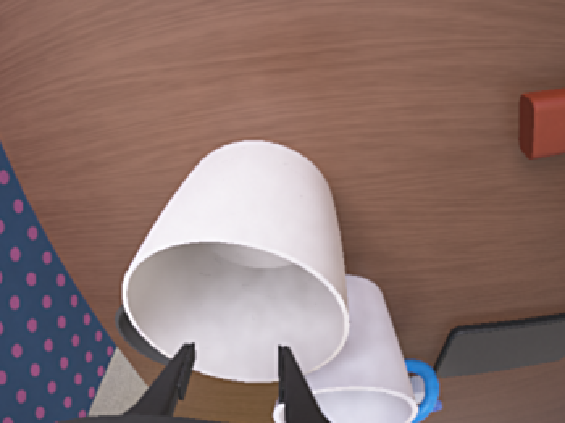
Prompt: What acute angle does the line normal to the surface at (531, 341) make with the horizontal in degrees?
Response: 90

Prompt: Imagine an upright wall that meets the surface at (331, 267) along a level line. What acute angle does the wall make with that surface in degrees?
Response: 1

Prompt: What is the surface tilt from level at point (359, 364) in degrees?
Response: 82

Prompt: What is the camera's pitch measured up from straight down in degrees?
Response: 36

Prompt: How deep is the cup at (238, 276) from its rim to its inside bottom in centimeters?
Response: 7.3

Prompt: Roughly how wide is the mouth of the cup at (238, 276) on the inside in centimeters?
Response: 8.5

